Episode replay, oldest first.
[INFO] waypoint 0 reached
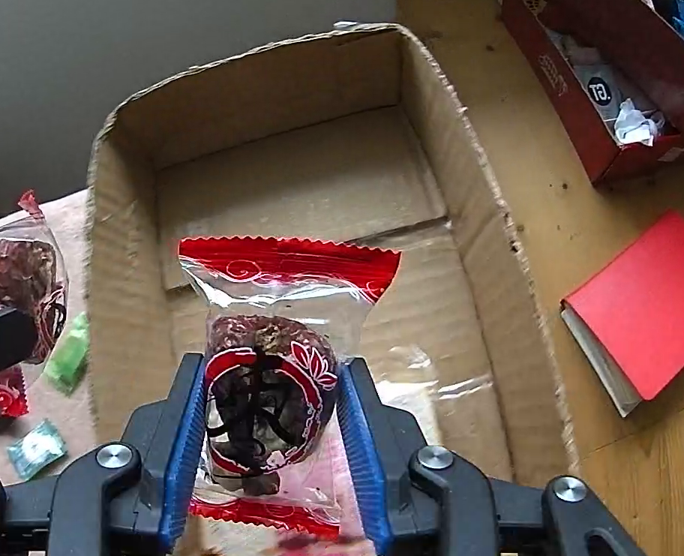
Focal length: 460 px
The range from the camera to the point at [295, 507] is 12.0 cm.
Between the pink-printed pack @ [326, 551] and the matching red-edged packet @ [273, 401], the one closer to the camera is the matching red-edged packet.
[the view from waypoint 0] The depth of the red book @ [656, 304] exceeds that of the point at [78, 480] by 35.6 cm.
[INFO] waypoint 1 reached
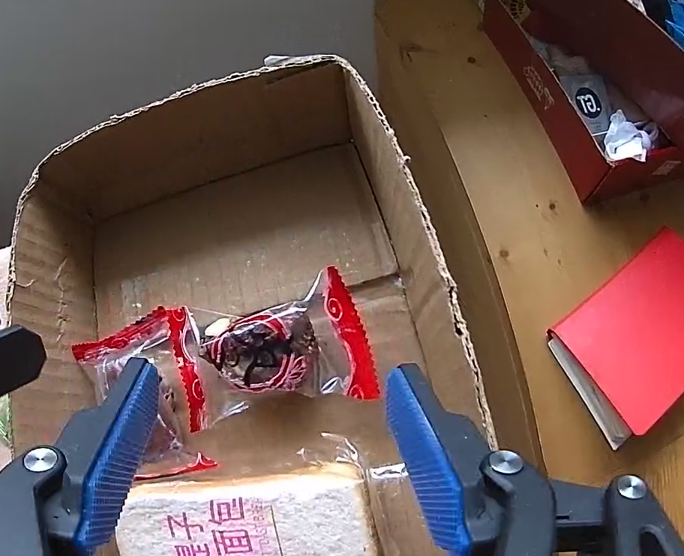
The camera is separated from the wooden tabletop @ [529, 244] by 48.1 cm.
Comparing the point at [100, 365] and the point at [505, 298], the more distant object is the point at [505, 298].
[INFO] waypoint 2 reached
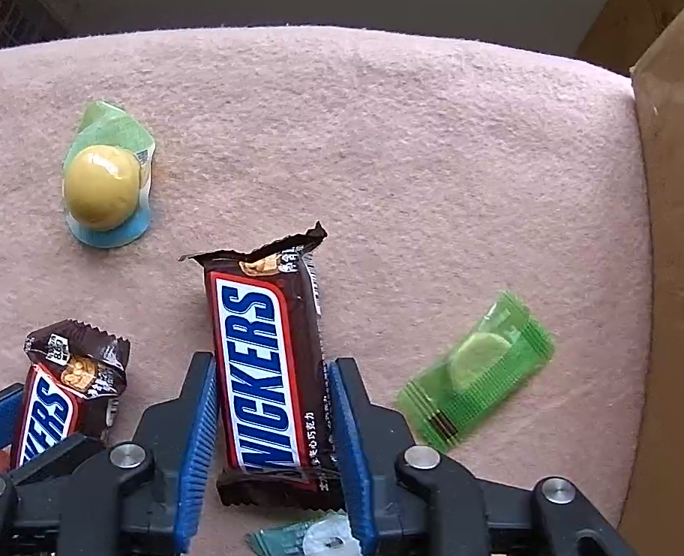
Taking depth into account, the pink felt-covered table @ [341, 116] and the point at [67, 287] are 11.0 cm apart.
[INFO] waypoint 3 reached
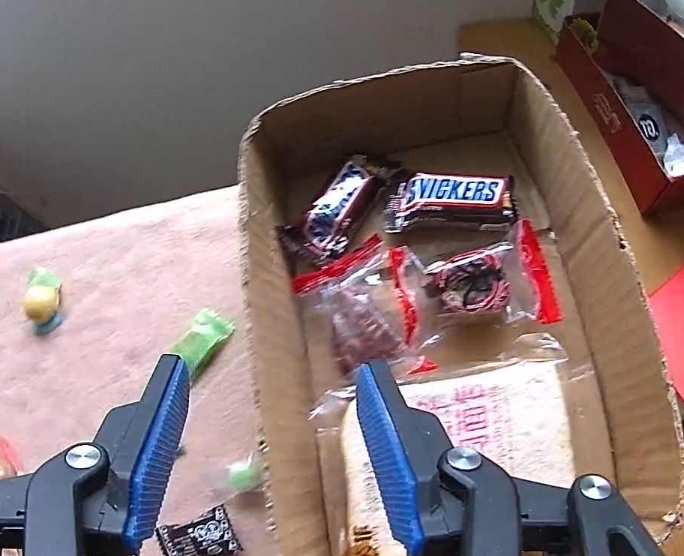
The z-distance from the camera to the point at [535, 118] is 24.1 cm.
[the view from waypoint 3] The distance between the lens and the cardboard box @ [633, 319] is 18.5 cm.
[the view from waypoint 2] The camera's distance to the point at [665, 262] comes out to 12.2 cm.
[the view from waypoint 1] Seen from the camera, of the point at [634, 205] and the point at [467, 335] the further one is the point at [634, 205].
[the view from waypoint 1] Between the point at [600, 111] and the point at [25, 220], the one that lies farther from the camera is the point at [600, 111].
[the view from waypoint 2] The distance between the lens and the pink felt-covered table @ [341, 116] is 14.2 cm.
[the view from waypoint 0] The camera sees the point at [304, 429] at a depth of 11.0 cm.
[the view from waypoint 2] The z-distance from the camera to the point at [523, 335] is 13.0 cm.
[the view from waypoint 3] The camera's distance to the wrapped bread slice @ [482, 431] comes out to 18.2 cm.
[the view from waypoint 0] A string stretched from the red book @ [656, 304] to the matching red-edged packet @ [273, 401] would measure 48.1 cm.
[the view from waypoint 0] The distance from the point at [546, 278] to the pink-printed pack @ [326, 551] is 41.2 cm.
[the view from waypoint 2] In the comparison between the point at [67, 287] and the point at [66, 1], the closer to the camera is the point at [67, 287].
